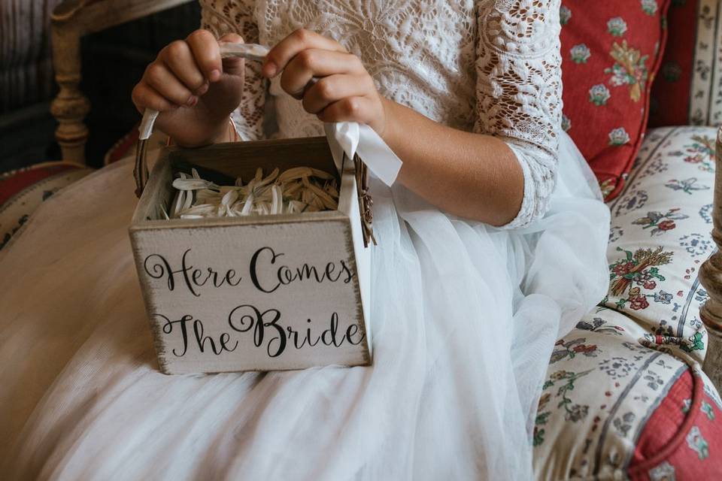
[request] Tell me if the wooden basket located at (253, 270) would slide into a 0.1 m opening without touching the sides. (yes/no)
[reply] no
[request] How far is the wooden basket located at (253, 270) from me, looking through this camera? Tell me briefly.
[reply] From the viewpoint of this photo, the wooden basket located at (253, 270) is 78.5 cm away.
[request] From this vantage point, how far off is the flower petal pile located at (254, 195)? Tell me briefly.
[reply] The flower petal pile located at (254, 195) has a depth from the camera of 82.9 cm.
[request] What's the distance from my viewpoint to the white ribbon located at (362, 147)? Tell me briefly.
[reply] Measured from the camera, the white ribbon located at (362, 147) is 80.5 cm away.
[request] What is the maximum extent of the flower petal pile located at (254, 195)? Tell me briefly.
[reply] At its longest, the flower petal pile located at (254, 195) measures roughly 12.0 cm.
